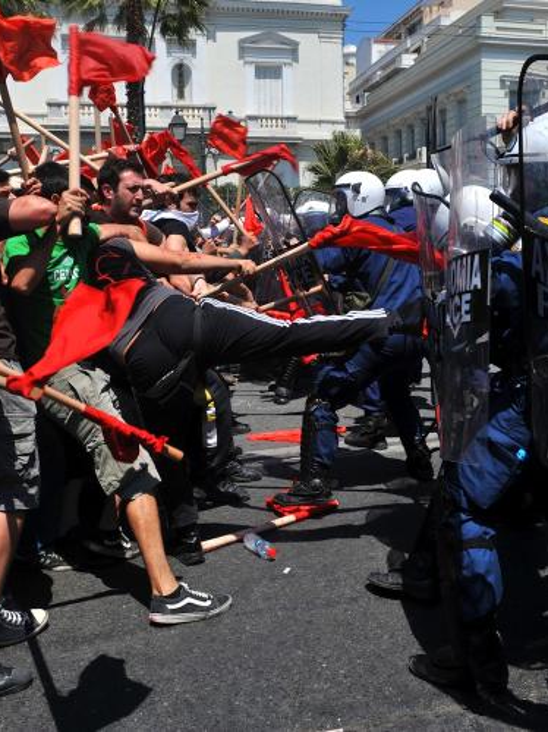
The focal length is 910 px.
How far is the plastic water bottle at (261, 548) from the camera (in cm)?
461.3
